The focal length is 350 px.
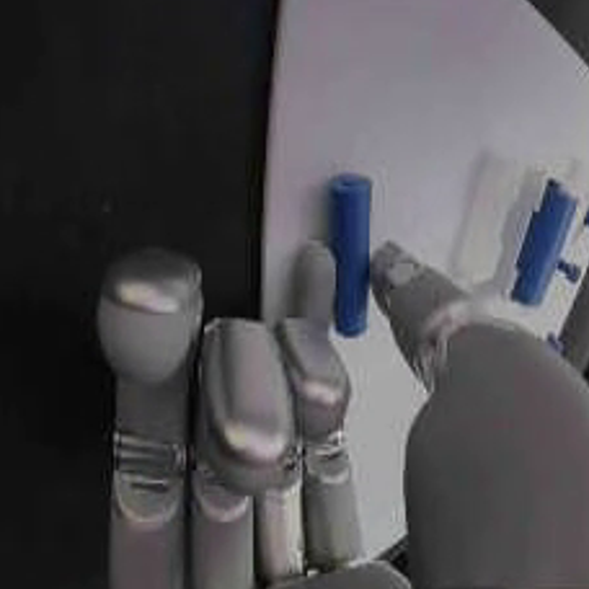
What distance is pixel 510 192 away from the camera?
0.175 m

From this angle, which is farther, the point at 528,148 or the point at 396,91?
the point at 528,148

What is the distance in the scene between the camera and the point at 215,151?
0.104 metres

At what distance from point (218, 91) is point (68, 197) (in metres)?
0.048

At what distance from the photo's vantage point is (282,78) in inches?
3.97

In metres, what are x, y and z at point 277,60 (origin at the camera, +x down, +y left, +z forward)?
(-0.056, 0.007, 0.098)

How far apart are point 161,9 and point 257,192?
2.12 inches

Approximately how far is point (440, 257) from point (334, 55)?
10.1 cm

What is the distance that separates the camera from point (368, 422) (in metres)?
0.190

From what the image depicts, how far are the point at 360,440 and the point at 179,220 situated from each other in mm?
142

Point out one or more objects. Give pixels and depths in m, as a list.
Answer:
- peg (347, 254): 0.130 m

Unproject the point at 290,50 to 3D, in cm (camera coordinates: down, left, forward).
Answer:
(-5.9, 0.3, 9.8)

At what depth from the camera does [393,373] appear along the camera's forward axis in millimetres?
185

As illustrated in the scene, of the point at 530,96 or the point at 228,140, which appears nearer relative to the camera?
the point at 228,140

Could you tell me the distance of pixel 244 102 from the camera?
0.102 meters

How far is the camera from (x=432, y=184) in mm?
147

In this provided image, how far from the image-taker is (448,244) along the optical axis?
0.168 m

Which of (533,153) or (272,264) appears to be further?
(533,153)
